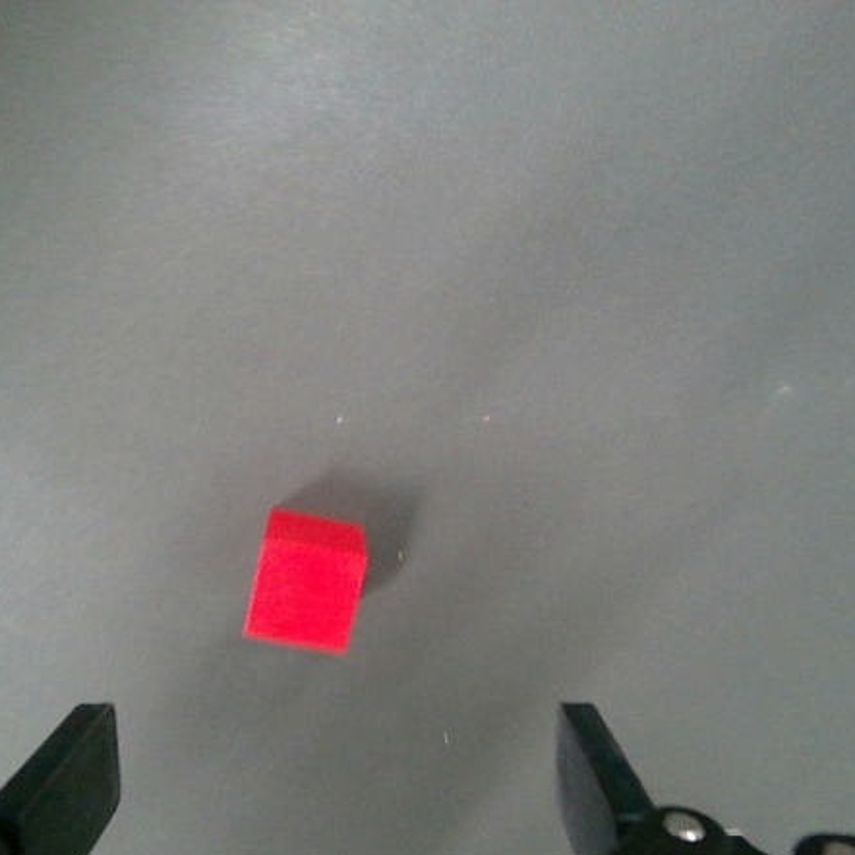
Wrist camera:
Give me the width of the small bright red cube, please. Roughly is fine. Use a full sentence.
Edge to edge, the small bright red cube spans 34 millimetres.
